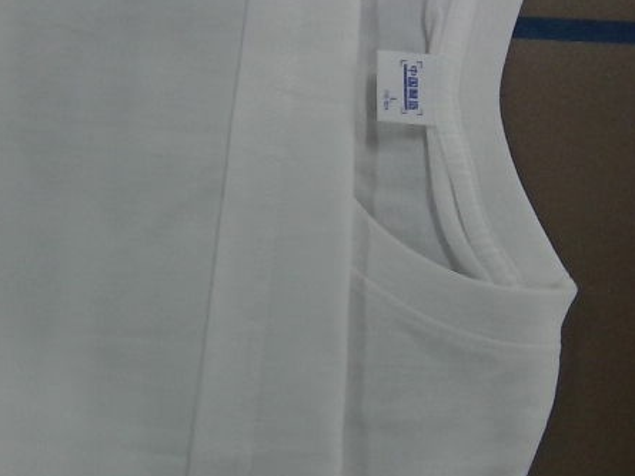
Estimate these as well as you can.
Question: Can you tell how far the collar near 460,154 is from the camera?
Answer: Around 0.264 m.

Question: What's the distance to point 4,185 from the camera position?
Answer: Around 0.265 m.

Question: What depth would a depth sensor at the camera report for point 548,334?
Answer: Around 0.253 m.

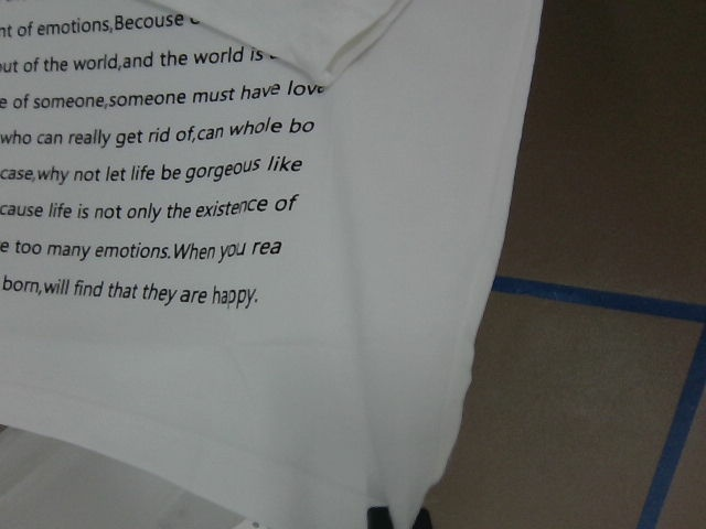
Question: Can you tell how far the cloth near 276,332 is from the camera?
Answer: Around 0.199 m.

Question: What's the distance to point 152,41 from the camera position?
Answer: Around 0.221 m.

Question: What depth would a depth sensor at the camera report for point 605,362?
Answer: Around 0.304 m.

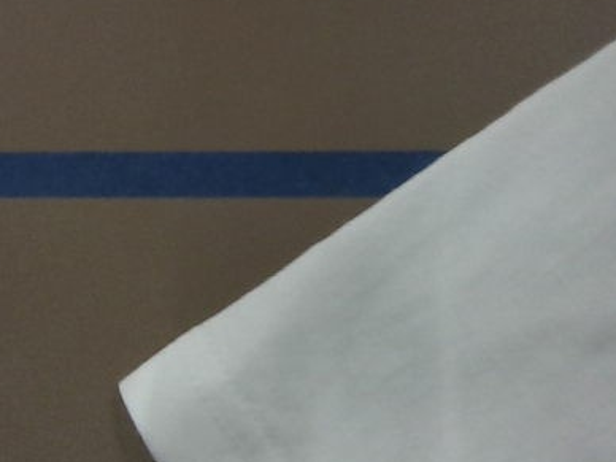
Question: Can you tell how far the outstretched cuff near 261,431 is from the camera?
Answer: Around 0.154 m.

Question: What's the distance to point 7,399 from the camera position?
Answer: Around 0.152 m.

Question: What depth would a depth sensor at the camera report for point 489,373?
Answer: Around 0.158 m.

